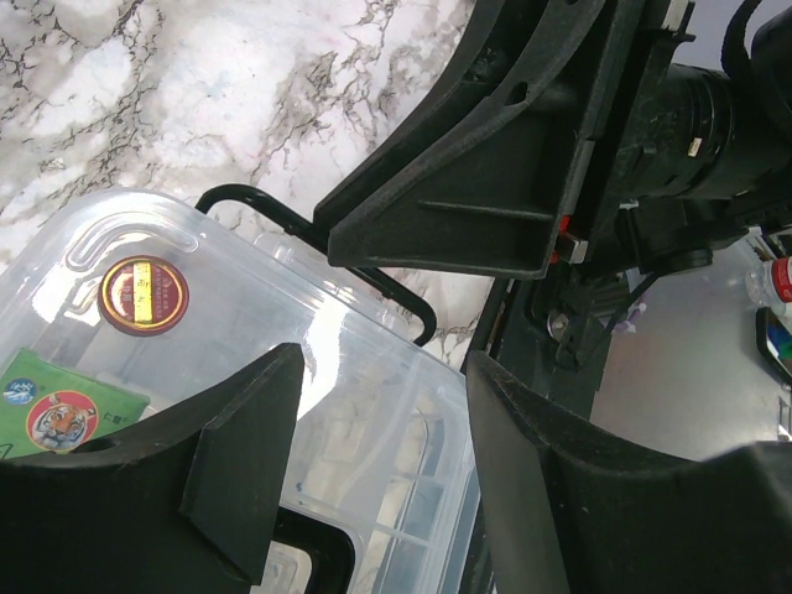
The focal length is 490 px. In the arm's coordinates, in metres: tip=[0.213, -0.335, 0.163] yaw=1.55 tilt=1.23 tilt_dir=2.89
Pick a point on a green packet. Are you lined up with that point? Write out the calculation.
Green packet: pixel (56, 408)
Spot straight below the gripper: (238, 400)
Error right in the picture ~ -0.081 m
Error up in the picture ~ -0.016 m
Picture right, in the arm's axes = (cos(yaw), sin(yaw)) = (cos(1.55), sin(1.55)) = (0.021, 1.000)
Picture up, in the arm's axes = (-sin(yaw), cos(yaw)) = (-1.000, 0.021)
Move = error right * picture right + error up * picture up = -0.081 * (0.021, 1.000) + (-0.016) * (-1.000, 0.021) = (0.014, -0.081) m
Goal = tip + move = (0.213, -0.335) + (0.014, -0.081) = (0.227, -0.416) m
Length of the move = sqrt(0.014**2 + (-0.081)**2) = 0.082 m
Lined up (within 0.02 m)? 0.082 >= 0.02, so no
